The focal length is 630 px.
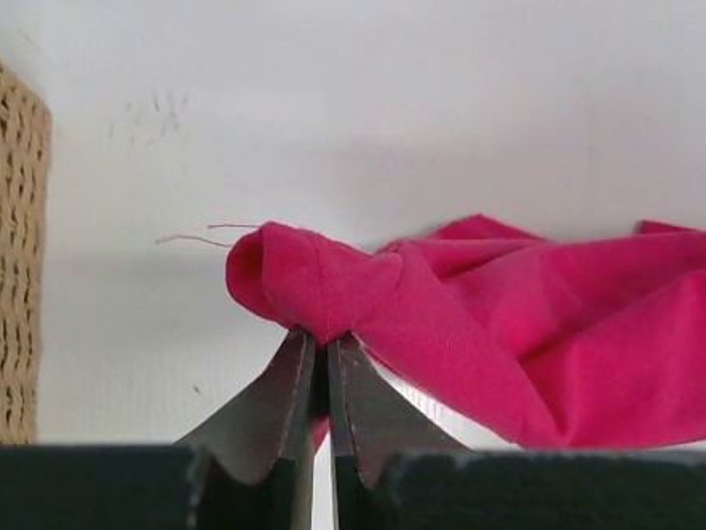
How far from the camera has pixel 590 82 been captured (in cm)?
49.0

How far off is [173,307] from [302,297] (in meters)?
0.316

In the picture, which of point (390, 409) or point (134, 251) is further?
point (134, 251)

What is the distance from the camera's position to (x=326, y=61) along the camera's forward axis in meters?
0.466

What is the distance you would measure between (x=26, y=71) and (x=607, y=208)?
439mm

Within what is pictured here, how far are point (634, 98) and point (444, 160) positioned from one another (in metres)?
0.163

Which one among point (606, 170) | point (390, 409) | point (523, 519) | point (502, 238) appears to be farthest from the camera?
point (606, 170)

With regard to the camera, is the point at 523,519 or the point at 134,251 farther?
the point at 134,251

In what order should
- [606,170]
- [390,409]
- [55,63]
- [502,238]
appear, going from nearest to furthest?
[390,409], [502,238], [55,63], [606,170]

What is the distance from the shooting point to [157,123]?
0.445 metres

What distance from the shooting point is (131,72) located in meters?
0.448

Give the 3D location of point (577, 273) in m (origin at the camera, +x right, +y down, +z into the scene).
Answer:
(0.126, 0.005, 0.357)

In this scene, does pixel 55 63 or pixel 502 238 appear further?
pixel 55 63

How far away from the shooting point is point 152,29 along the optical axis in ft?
1.490

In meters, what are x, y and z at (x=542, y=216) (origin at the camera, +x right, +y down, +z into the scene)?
(0.140, -0.036, 0.469)

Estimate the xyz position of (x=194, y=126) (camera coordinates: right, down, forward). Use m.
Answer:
(-0.115, -0.100, 0.447)

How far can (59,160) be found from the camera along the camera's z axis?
1.419 ft

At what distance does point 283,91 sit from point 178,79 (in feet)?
0.254

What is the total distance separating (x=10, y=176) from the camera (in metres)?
0.372

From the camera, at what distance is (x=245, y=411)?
90 millimetres

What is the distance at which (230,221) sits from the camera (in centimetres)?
44.1

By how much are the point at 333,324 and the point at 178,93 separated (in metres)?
0.367

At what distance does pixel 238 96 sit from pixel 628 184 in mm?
301
